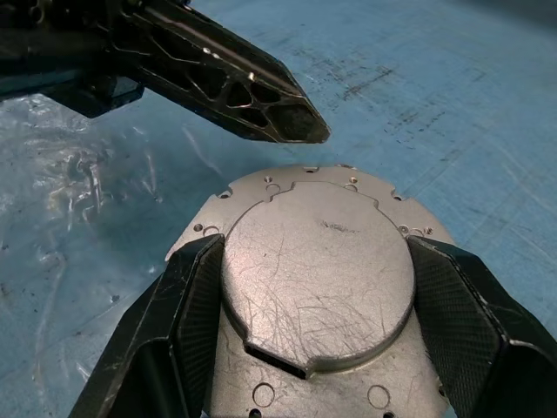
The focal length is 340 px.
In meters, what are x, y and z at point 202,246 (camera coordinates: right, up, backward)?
(-0.019, -0.009, -0.089)

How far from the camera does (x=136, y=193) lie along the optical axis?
174 millimetres

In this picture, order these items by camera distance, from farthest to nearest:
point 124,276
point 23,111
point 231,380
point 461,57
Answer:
point 461,57 > point 23,111 > point 124,276 > point 231,380

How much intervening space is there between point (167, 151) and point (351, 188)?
0.116 meters

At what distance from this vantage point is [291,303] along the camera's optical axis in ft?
0.286

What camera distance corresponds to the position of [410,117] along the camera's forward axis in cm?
21.4

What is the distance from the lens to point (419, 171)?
185 mm

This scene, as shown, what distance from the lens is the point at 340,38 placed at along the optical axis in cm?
27.7

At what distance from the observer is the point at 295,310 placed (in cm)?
8.6

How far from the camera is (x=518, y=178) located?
18.3 centimetres

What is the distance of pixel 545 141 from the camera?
0.203 metres

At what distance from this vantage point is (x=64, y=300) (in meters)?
0.139

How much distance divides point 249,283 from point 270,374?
23 mm

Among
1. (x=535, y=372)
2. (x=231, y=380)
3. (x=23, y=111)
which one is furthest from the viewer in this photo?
(x=23, y=111)

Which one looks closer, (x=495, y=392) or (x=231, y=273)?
(x=495, y=392)

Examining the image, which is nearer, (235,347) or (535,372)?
(535,372)

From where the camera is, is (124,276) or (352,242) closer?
(352,242)

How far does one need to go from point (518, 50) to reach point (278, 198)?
0.279 metres

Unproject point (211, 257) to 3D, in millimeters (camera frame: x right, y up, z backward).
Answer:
(-17, -12, -88)

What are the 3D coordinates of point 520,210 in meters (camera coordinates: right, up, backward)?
(0.122, 0.000, -0.169)

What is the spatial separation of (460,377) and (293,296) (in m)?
0.040

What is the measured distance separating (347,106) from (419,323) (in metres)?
0.162

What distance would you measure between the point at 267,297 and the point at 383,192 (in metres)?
0.059
